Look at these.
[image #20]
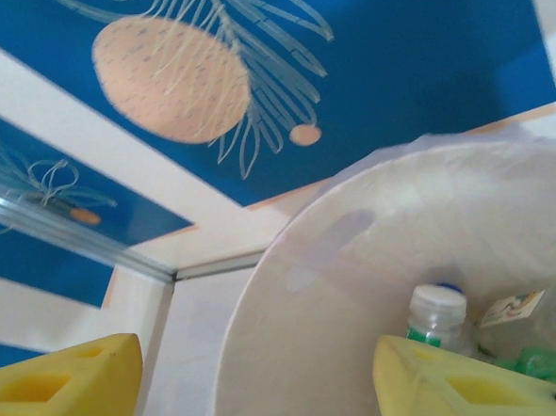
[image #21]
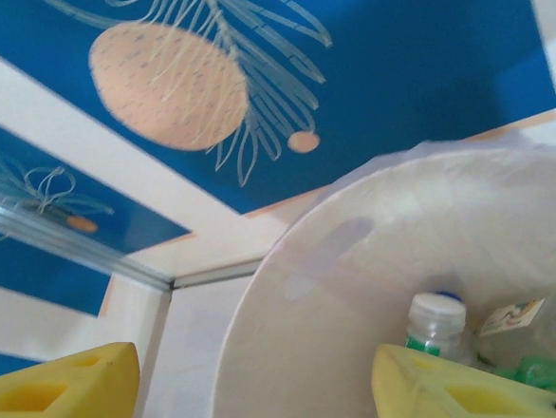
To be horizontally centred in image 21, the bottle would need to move left.
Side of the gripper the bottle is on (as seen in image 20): right
